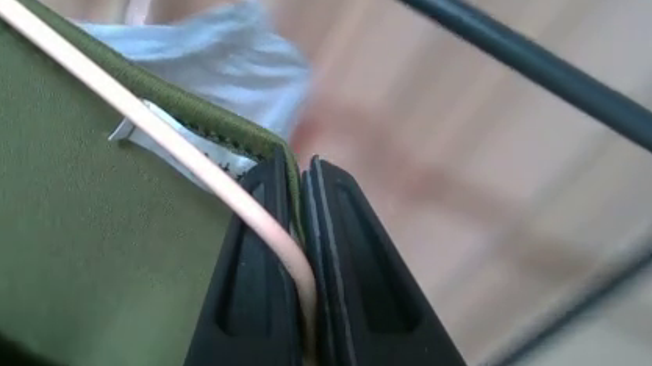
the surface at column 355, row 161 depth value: 706 mm
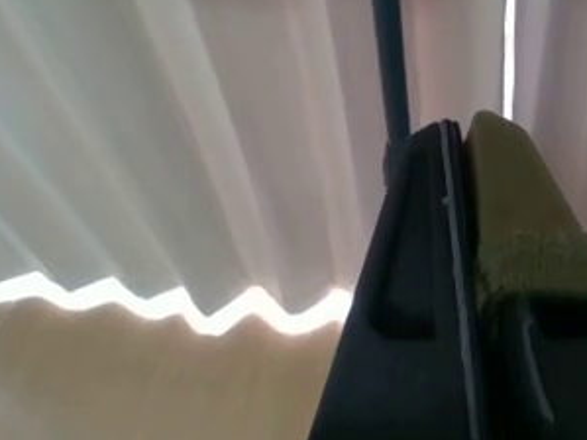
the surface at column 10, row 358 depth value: 1470 mm
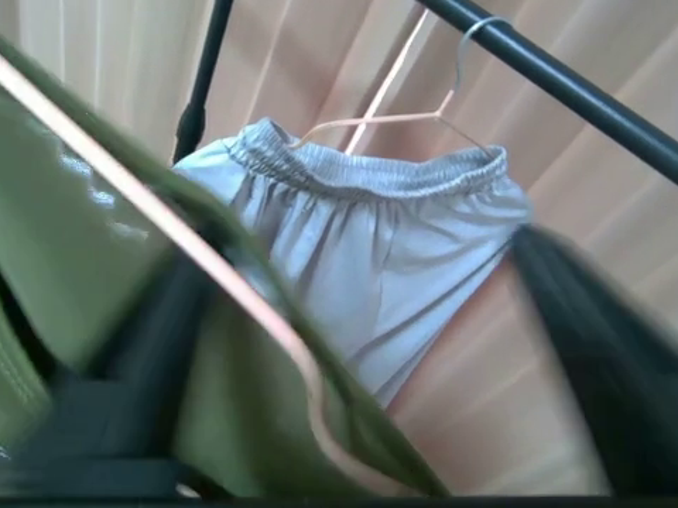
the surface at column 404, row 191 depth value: 438 mm
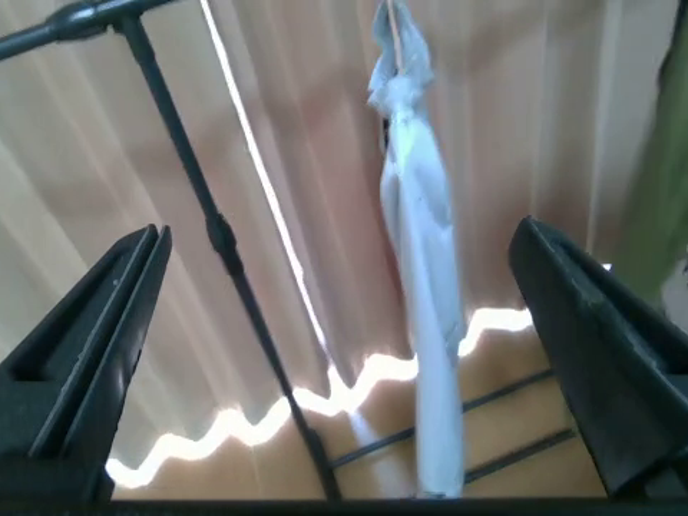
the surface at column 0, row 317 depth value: 810 mm
